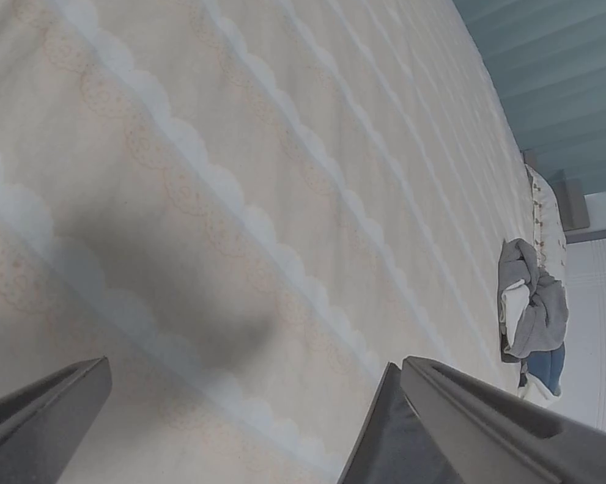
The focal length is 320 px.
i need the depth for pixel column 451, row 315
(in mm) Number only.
360

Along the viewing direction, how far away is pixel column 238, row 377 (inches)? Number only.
5.9

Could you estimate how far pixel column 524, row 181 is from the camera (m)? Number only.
1.114

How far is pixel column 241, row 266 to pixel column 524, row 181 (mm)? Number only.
1336

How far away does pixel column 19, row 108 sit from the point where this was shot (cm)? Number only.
8.5

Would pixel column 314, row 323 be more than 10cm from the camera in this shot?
Yes

